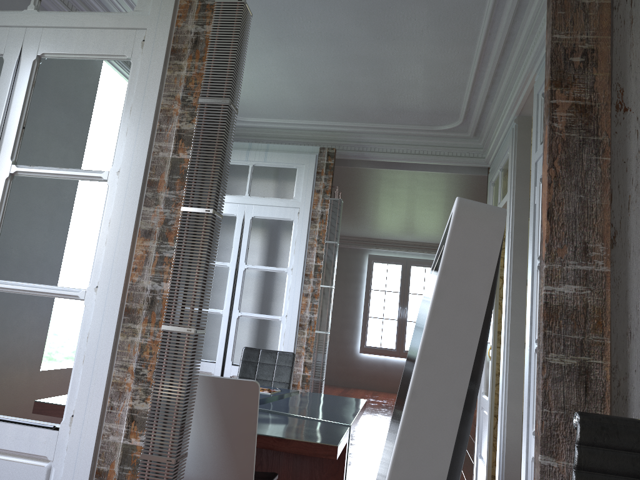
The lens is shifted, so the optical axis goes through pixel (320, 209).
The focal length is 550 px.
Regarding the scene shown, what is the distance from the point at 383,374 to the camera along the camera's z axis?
11.0 meters

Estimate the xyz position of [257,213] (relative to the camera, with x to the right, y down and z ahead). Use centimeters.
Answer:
(-58, 4, 517)

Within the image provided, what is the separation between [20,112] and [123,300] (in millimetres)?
861

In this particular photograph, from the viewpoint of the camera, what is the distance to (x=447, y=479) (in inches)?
8.8

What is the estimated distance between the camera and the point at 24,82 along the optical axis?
84.7 inches

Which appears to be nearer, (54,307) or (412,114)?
(54,307)

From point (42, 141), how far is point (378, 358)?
9.76m

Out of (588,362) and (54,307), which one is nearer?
(588,362)

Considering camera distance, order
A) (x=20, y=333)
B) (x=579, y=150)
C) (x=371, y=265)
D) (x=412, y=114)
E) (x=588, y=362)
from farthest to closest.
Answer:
(x=371, y=265) > (x=412, y=114) > (x=20, y=333) > (x=579, y=150) > (x=588, y=362)

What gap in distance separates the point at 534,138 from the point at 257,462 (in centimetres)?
236

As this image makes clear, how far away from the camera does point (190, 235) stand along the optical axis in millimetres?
1860

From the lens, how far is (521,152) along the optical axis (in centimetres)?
396

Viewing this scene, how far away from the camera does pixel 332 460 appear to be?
2.75m

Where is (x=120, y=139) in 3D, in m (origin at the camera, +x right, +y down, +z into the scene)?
(-0.73, -0.26, 2.03)

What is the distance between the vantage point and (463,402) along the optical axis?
0.22 m

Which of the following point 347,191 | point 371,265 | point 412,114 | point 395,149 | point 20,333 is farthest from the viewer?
point 371,265

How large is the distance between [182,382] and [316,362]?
123 inches

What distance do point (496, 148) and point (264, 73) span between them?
6.83 feet

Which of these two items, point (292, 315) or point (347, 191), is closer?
point (292, 315)

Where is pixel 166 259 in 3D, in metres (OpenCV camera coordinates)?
(-0.52, 0.17, 1.88)

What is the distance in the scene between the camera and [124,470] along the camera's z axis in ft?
5.73

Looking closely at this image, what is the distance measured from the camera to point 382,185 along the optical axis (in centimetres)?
722

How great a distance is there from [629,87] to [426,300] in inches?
66.8
